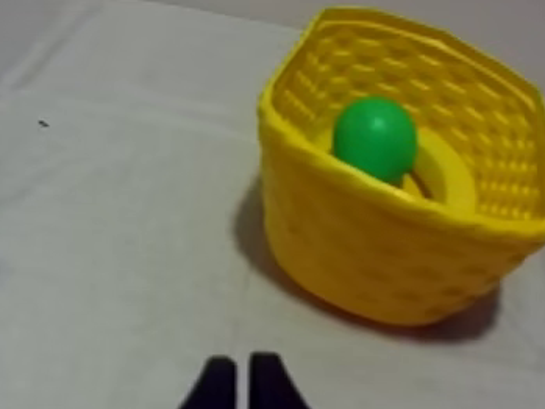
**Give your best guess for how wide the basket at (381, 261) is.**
Close to 162 millimetres.

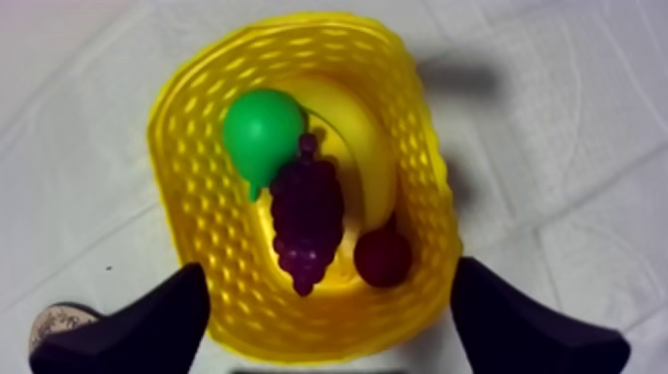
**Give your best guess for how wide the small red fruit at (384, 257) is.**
Close to 44 millimetres.

